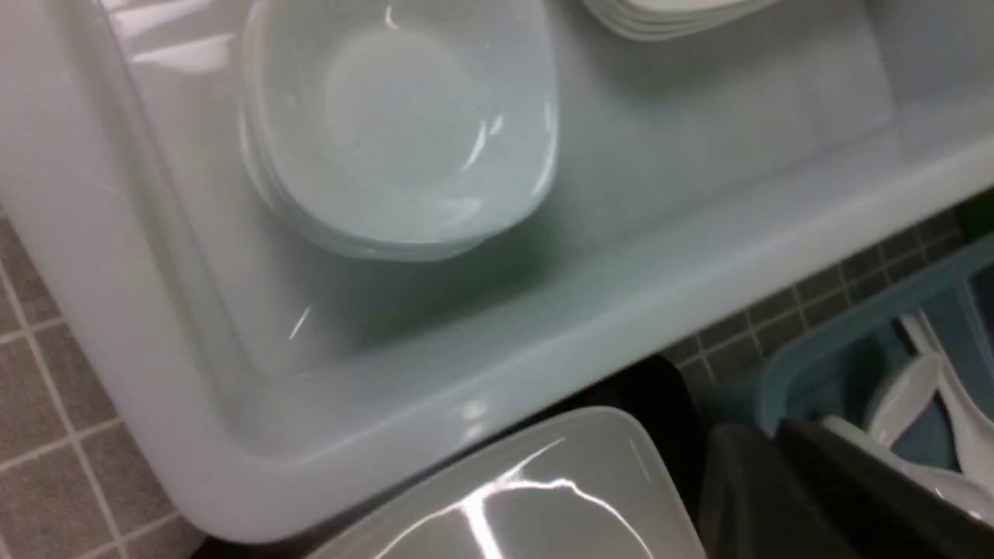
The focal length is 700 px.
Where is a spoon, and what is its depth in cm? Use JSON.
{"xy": [909, 389], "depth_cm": 43.3}
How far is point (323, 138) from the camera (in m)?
0.30
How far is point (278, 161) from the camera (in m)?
0.28
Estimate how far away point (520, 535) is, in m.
0.36
